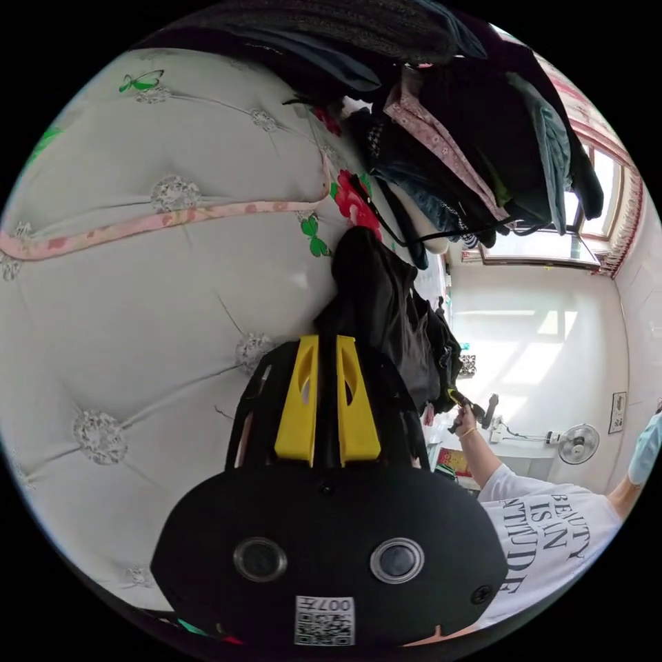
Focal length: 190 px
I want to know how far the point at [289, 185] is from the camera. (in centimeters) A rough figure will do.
17
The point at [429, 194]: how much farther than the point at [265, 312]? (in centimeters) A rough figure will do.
17
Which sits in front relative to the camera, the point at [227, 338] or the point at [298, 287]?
point at [227, 338]
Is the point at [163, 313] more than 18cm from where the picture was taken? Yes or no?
No.
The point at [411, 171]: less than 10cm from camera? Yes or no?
No.
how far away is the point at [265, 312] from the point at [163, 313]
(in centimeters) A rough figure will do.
8
